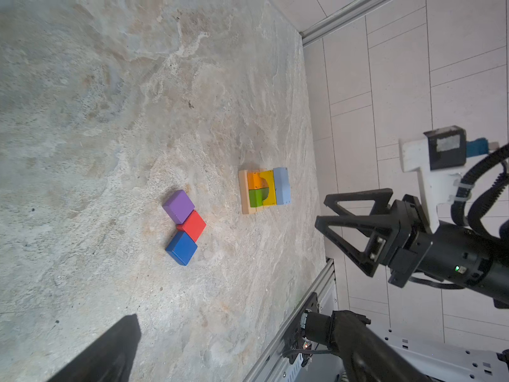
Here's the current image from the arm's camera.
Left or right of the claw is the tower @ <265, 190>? Right
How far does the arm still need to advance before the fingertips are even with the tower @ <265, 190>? About 292mm
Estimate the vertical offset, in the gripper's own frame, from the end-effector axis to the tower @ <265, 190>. Down: 66mm
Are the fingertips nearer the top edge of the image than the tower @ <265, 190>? No
